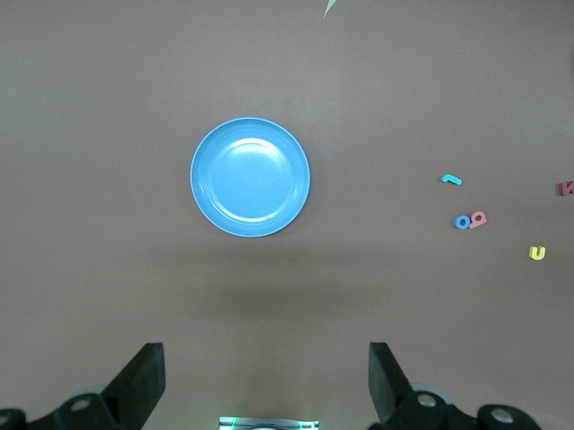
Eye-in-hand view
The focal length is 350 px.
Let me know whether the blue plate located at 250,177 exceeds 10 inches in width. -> no
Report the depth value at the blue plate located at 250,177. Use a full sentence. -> From where the picture was taken, the blue plate located at 250,177 is about 23.3 inches away.
